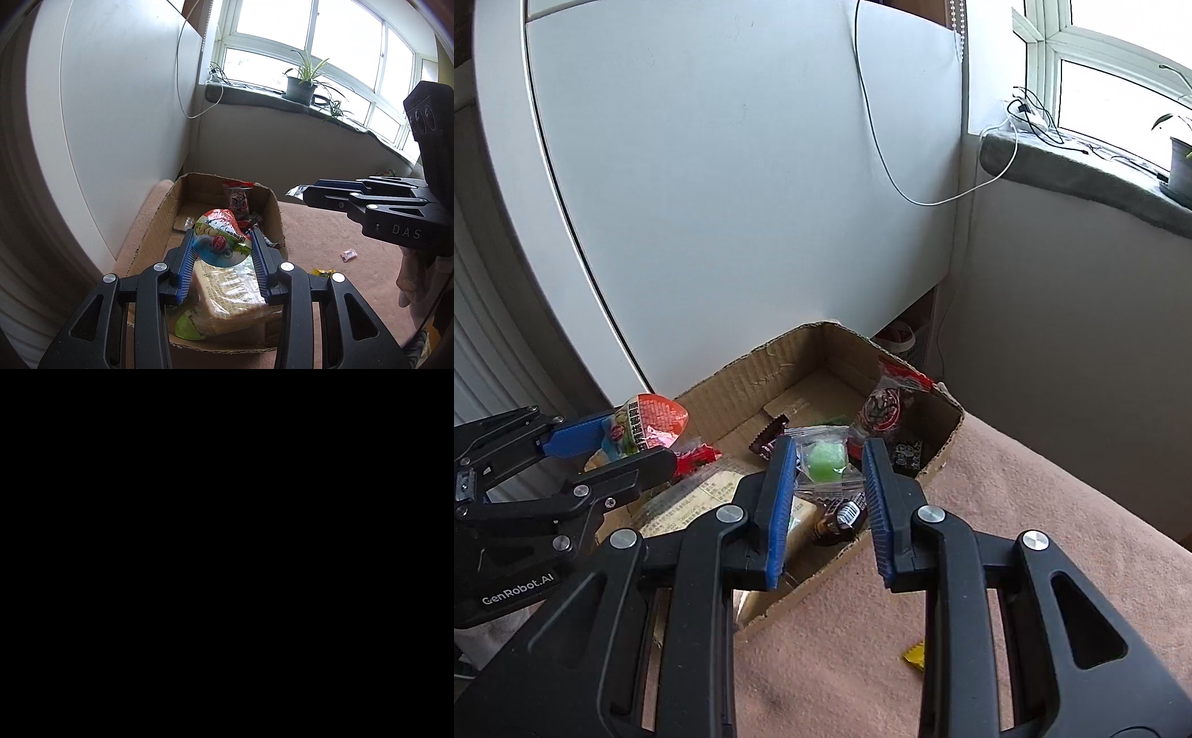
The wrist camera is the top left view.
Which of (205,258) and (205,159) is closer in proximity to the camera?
(205,258)

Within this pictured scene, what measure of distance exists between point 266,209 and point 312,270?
5.51 inches

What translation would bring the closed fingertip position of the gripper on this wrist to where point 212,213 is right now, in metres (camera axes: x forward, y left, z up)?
(-0.011, 0.008, 0.018)

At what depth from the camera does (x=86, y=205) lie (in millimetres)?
142

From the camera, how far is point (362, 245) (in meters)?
0.300

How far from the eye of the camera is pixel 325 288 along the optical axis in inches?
2.40

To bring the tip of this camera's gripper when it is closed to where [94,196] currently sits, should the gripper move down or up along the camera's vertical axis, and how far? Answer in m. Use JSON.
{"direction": "up", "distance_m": 0.025}

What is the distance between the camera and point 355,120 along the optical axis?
51.30 inches

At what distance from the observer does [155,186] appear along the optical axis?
371 millimetres

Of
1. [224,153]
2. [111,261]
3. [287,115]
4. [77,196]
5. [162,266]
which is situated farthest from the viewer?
[224,153]

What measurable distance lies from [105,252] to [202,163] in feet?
2.174

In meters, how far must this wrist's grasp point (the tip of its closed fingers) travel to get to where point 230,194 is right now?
0.170

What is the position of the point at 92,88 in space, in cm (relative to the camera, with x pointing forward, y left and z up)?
(11.6, 13.1, 10.0)

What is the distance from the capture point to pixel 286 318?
0.155ft

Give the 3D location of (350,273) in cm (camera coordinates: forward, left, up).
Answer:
(23.9, -24.3, -16.3)

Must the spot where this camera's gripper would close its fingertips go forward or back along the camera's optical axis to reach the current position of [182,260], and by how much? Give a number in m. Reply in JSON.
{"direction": "back", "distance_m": 0.048}

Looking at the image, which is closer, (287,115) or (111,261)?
(111,261)

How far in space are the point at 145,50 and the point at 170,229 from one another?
0.289 m

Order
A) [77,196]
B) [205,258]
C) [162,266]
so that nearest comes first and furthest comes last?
[162,266] < [205,258] < [77,196]

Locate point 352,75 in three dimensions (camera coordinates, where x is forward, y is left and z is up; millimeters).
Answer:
(1049, -1227, 1084)

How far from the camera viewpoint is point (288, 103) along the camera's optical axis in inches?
24.55

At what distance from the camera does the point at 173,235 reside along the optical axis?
26.4cm

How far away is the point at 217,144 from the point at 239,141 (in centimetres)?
9.7

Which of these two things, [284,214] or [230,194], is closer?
[230,194]

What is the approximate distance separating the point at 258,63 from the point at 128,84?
135.4cm

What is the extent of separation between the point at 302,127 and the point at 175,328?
0.788 m

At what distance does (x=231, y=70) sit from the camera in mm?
1183
